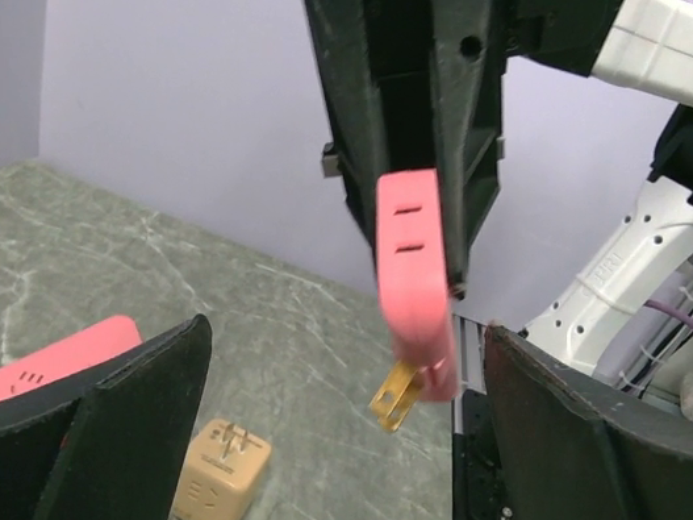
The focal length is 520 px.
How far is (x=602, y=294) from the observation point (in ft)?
1.465

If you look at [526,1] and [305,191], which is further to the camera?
[305,191]

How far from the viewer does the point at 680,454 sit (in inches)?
2.33

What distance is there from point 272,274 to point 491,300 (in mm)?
344

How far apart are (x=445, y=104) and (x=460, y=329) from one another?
26.38 inches

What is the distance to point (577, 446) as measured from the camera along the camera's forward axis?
82 millimetres

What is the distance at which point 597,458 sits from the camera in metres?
0.076

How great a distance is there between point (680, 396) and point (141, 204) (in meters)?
0.924

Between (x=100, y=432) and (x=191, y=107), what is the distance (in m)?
0.738

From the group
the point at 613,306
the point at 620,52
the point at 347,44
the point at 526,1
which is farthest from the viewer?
the point at 613,306

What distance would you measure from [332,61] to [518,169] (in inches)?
23.79

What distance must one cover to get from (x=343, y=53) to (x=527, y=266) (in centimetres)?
67.1

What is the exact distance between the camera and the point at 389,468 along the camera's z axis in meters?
0.508

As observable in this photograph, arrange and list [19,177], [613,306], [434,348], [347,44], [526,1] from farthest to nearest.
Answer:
[19,177] > [613,306] > [526,1] > [347,44] > [434,348]

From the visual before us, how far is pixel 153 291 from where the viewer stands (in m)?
0.627

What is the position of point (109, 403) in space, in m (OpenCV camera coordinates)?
(-0.043, 0.026, 0.093)

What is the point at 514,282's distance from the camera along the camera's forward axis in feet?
2.591

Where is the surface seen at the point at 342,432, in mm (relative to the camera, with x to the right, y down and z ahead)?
(-4, 178, 528)

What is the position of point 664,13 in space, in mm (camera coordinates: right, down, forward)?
(189, -146, 298)

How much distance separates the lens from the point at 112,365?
0.348 feet

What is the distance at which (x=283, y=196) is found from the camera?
0.787 metres

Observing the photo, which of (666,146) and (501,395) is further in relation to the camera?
(666,146)

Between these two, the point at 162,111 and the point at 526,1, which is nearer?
the point at 526,1
